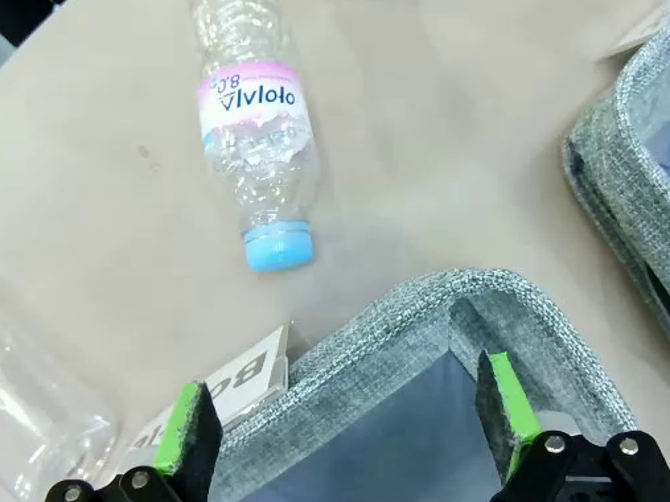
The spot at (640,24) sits 24.1 cm from the camera.
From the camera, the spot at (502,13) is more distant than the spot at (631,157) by 9.8 cm.
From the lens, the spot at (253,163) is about 23.0 cm away.
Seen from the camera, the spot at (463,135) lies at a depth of 24.9 cm.
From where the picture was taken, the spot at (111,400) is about 25.9 cm away.
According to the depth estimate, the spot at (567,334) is 15.6 cm from the camera.
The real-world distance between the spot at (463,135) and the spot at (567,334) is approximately 13.2 cm.
